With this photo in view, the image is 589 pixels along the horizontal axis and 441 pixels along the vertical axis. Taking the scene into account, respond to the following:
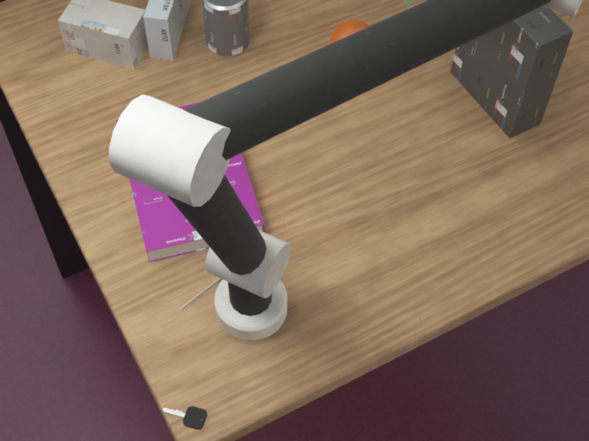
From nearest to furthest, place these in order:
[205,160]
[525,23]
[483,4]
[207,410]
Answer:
1. [205,160]
2. [483,4]
3. [207,410]
4. [525,23]

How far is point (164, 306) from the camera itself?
1.266m

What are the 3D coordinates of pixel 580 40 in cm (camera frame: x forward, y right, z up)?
(155.9, 48.3, 30.5)

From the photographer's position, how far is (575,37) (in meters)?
1.563

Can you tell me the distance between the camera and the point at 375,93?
4.879 feet

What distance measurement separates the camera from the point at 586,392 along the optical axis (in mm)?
2155

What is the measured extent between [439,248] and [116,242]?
46.3cm

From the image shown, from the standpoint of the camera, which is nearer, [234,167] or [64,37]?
[234,167]

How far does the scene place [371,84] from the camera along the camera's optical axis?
0.886 meters

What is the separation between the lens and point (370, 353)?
1229 mm

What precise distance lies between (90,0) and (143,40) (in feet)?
0.347

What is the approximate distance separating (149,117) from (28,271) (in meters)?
1.653

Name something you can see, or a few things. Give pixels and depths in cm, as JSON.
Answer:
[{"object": "key", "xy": [191, 417], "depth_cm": 117.2}]

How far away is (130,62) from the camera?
4.921ft

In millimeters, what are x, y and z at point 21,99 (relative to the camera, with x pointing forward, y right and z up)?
(1473, -435, 193)

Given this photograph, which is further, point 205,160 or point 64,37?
point 64,37

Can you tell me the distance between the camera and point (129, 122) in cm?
78.0

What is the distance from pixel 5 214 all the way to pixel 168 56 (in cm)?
108.9
